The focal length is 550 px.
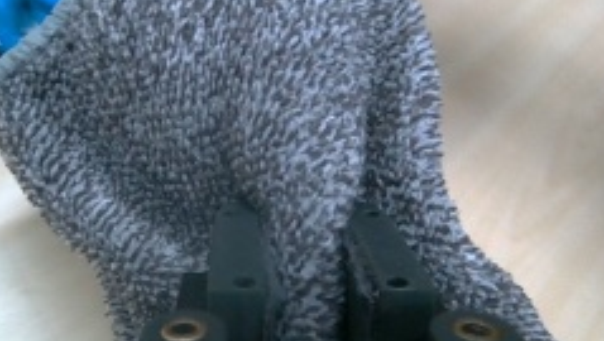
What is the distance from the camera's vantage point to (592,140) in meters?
0.305

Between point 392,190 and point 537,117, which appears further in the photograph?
point 537,117

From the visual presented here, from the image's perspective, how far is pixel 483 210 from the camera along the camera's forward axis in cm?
24.8

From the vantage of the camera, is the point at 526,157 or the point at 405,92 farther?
the point at 526,157

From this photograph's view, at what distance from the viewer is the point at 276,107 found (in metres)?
0.092

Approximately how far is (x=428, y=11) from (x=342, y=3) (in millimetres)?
213

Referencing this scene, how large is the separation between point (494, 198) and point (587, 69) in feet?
0.432

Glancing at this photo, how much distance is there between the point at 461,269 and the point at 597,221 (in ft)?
0.685

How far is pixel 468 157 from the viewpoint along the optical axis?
26.0 cm

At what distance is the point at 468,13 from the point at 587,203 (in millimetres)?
116

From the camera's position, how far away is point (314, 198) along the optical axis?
0.285 feet

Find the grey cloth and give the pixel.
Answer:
[238, 84]

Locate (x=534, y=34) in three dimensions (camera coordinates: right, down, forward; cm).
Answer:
(13.0, -7.6, 33.1)

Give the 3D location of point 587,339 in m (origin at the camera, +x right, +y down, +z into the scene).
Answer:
(0.119, 0.071, 0.238)

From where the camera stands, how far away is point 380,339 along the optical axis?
0.071 metres

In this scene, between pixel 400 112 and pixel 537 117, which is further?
pixel 537 117

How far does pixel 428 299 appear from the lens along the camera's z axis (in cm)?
7.1

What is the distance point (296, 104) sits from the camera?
9.2 cm
